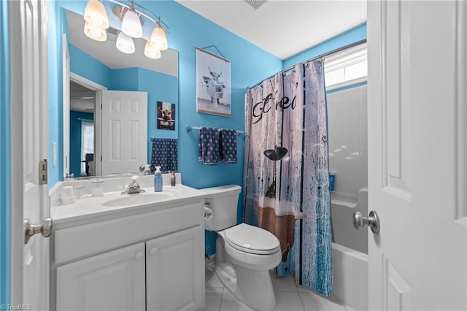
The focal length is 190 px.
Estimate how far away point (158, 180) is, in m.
1.43
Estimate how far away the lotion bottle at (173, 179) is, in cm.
158.6
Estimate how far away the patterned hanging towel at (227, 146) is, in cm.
190.3
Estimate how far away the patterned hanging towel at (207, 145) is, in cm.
177.6
